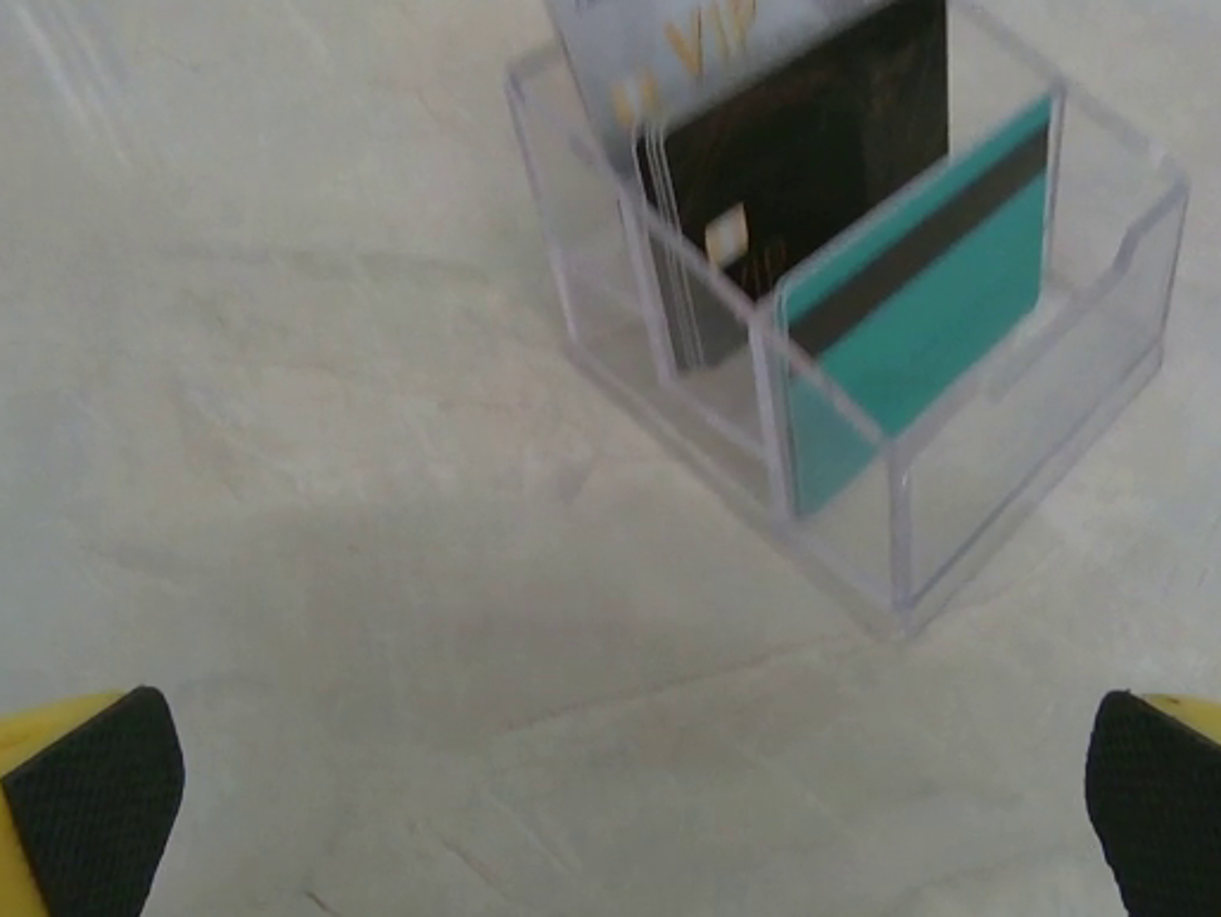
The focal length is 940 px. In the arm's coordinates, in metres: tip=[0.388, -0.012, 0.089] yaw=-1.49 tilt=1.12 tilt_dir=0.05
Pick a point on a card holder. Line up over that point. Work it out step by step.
Card holder: at (1034, 450)
Where the gripper would land: (605, 891)
Gap right in the image: about 0.094 m
Gap up in the image: about 0.088 m
Image right, in the arm's axes = (cos(yaw), sin(yaw)) = (cos(-1.49), sin(-1.49)) = (0.081, -0.997)
Image up, in the arm's axes = (-sin(yaw), cos(yaw)) = (0.997, 0.081)
Move = gap right * image right + gap up * image up = 0.094 * (0.081, -0.997) + 0.088 * (0.997, 0.081) = (0.095, -0.087) m
Target = tip + move = (0.388, -0.012) + (0.095, -0.087) = (0.483, -0.099) m
Distance to move = sqrt(0.095^2 + (-0.087)^2) = 0.129 m
Lined up already (within 0.02 m)? 0.129 >= 0.02, so no
